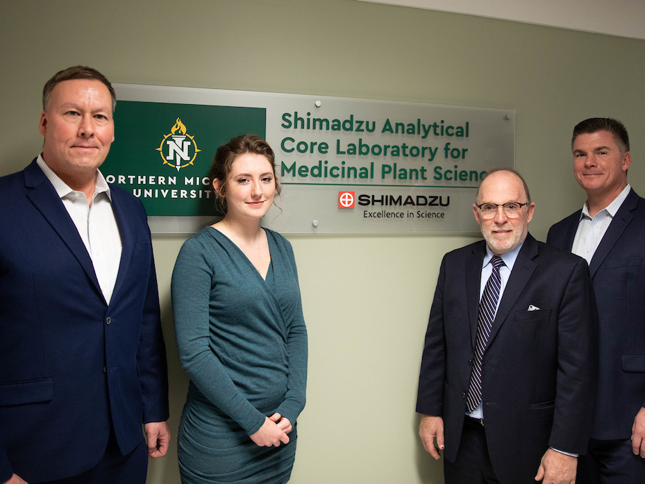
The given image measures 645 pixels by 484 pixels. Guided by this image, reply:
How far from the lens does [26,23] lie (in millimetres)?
1805

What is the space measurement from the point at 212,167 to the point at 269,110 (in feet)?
1.28

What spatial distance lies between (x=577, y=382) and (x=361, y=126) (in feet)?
4.48

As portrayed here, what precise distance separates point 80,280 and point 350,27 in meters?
1.58

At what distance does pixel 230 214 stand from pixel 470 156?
4.08 ft

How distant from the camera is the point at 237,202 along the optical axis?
1.63 meters

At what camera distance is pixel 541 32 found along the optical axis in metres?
2.30

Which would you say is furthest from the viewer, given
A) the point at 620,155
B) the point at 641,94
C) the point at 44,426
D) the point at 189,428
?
the point at 641,94

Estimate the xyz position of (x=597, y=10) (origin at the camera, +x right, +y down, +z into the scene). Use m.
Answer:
(1.44, -1.21, 2.35)

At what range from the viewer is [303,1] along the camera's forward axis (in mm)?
2026

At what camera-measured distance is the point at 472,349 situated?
1.74 metres

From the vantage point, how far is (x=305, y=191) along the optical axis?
205 centimetres

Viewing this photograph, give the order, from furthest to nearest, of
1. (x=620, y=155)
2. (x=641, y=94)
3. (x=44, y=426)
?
1. (x=641, y=94)
2. (x=620, y=155)
3. (x=44, y=426)

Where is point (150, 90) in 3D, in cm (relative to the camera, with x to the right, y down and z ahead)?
(-72, -63, 189)

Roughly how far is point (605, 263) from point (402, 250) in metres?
0.84

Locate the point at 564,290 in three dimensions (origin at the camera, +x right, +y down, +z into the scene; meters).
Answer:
(0.89, 0.18, 1.65)

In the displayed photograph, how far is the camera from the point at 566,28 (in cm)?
233

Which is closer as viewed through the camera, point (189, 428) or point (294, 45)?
point (189, 428)

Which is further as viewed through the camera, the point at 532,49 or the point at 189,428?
the point at 532,49

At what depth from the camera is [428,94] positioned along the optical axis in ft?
7.16

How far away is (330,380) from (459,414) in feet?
2.04

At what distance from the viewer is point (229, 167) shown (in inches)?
65.1

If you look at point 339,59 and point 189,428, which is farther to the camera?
point 339,59
